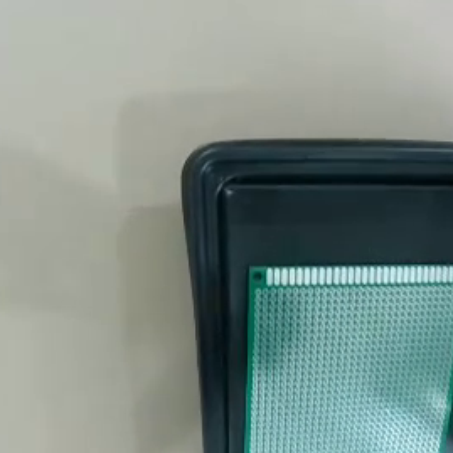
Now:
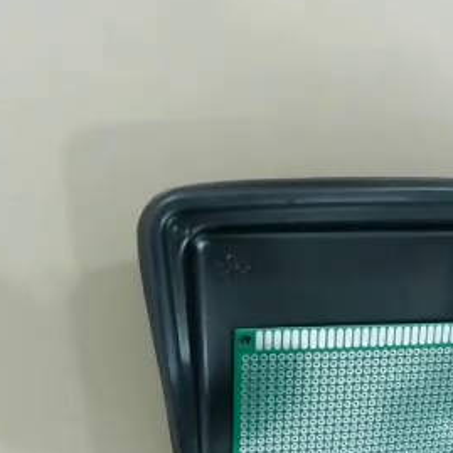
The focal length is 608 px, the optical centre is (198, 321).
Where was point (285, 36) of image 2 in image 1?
[299, 23]
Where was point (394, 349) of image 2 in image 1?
[383, 286]
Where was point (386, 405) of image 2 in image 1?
[376, 335]
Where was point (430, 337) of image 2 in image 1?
[412, 277]
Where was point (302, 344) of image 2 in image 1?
[305, 280]
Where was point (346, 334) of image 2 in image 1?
[341, 272]
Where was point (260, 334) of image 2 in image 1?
[270, 271]
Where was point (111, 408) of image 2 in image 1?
[150, 328]
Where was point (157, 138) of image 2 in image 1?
[194, 104]
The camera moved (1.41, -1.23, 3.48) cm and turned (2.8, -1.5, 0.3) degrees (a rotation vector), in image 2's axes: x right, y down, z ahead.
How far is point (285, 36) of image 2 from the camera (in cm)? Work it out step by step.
In image 1: (299, 23)
Lens distortion: too large to triangulate
Depth ≈ 14.8 cm
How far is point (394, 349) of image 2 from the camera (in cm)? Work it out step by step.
In image 1: (383, 286)
Lens distortion: too large to triangulate
Depth ≈ 17.1 cm
